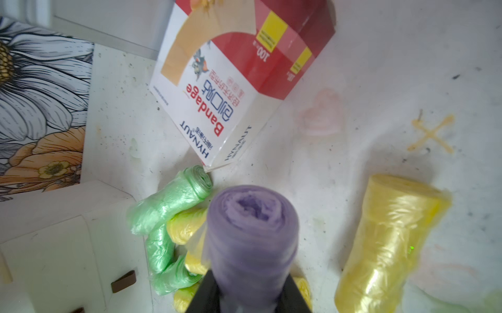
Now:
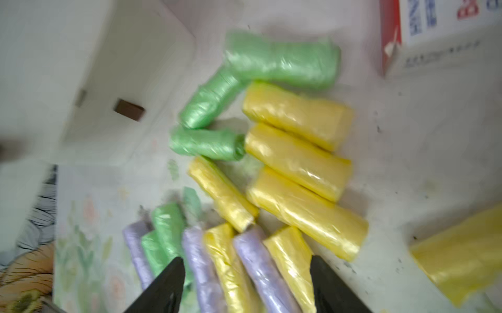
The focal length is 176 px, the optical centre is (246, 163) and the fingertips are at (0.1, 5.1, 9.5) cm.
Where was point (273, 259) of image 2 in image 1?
out of view
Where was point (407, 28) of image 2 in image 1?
[201, 154]
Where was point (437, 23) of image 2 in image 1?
[211, 144]
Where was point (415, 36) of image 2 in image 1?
[207, 158]
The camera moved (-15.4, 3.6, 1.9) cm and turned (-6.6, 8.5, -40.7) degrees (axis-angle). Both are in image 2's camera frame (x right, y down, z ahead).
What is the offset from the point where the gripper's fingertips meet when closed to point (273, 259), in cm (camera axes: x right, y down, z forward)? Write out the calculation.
In image 1: out of view, so can't triangulate
Depth ≈ 18.0 cm
Right of the camera ≈ 2.7 cm
Down from the camera ≈ 9.2 cm
Offset = (right, down, depth) - fingertips = (2.7, 9.2, 18.0) - (0.1, 5.1, 9.5) = (2.6, 4.1, 8.5) cm
Would closing now pinch that exact spot? no
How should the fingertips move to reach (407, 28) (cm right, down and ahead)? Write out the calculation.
In image 1: (201, 154)
Lens distortion: small
Corrected for the turn = (201, 154) rotated by (6.6, -8.5, 40.7) degrees = (198, 96)
Shift in x = 198 - 407 = -209 px
Pixels from centre = 198 - 246 = -48 px
Depth = (focal length · move right - pixels from centre · move ahead) / shift = (176 · (-15.4) - (-48) · 1.9) / (-209) = (-2710.4 - (-91.2)) / (-209) = -2619.2 / (-209) = 12.5 cm
Right of the camera ≈ 11.5 cm
Down from the camera ≈ -9.0 cm
Offset = (right, down, depth) - fingertips = (11.5, -9.0, 12.5) - (0.1, 5.1, 9.5) = (11.4, -14.1, 3.0) cm
Would closing now pinch that exact spot? no
